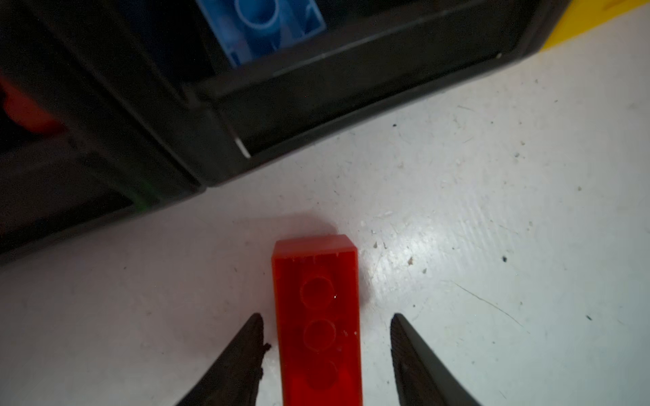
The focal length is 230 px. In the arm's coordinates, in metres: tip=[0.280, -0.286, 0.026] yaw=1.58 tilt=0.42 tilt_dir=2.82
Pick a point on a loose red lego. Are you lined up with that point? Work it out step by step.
Loose red lego: pixel (317, 323)
Spot straight below the gripper: (323, 331)
Gap right in the image: about -0.003 m
Gap up in the image: about 0.005 m
Image right, in the arm's axes = (cos(yaw), sin(yaw)) = (cos(1.58), sin(1.58)) = (-0.009, 1.000)
Image up, in the arm's axes = (-sin(yaw), cos(yaw)) = (-1.000, -0.009)
Move = gap right * image right + gap up * image up = -0.003 * (-0.009, 1.000) + 0.005 * (-1.000, -0.009) = (-0.005, -0.003) m
New position = tip + move = (0.280, -0.286) + (-0.005, -0.003) = (0.275, -0.289) m
Distance to move = sqrt((-0.005)^2 + (-0.003)^2) = 0.006 m
Lined up (within 0.02 m)? 0.006 < 0.02, so yes
